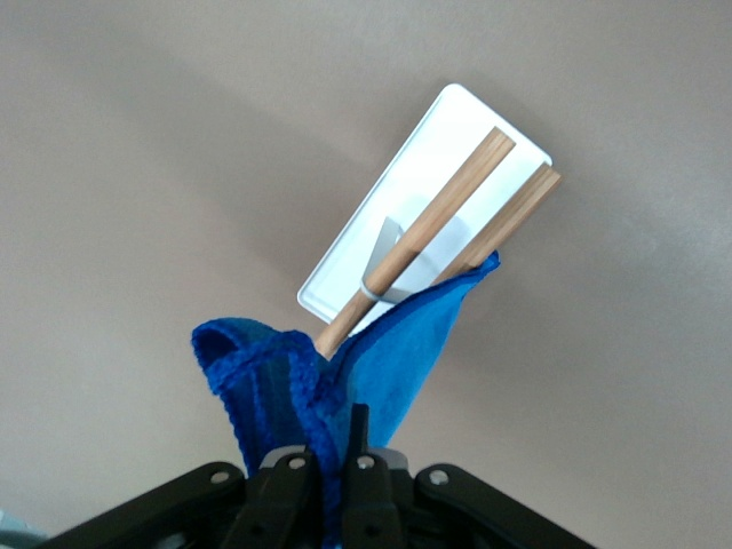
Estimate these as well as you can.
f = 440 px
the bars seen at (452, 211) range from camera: 251 millimetres
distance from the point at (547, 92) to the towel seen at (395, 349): 257 millimetres
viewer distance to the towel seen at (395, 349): 193 millimetres
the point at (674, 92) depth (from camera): 323 millimetres
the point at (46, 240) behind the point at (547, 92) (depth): 119 millimetres
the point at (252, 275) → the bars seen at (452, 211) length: 251 millimetres
